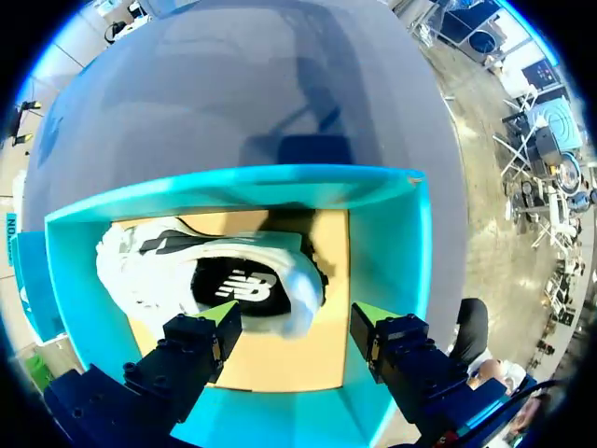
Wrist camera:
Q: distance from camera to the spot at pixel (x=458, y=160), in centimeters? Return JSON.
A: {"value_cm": 24.7}
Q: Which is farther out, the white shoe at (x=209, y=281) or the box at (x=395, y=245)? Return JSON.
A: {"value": "white shoe"}
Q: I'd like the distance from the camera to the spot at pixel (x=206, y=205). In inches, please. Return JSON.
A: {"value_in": 5.8}
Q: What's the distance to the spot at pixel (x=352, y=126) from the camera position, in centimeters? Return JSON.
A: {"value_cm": 23.3}
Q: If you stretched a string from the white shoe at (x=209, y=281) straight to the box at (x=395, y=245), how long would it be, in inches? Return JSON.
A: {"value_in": 6.7}
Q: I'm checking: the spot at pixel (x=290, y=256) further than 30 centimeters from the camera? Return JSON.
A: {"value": false}
